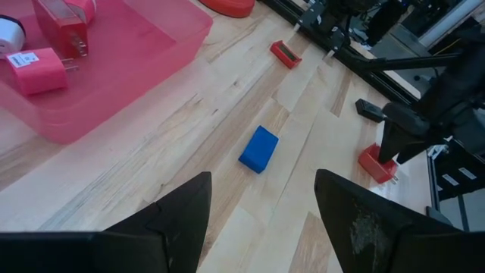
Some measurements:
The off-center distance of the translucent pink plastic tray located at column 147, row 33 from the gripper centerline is 162 mm left.
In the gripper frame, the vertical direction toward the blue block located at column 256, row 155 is down.
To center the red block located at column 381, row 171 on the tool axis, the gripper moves 225 mm right and 140 mm down.
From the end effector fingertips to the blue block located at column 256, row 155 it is 213 mm.
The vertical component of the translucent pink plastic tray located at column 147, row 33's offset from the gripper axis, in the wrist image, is 80 mm up.
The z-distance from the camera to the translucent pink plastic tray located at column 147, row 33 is 380 mm.
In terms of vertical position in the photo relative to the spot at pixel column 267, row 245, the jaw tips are further up.
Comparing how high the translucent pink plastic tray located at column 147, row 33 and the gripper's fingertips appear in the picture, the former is higher.
